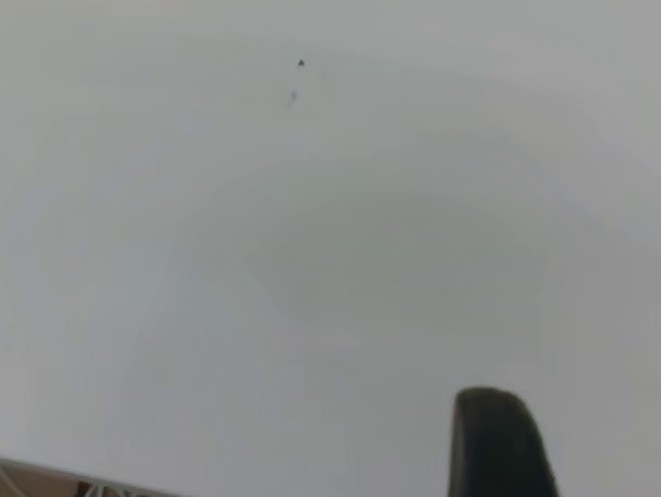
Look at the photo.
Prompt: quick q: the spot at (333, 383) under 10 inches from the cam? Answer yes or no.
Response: No.

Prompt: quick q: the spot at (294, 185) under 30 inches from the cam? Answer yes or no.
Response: Yes.

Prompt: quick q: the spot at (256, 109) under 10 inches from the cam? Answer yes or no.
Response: No.

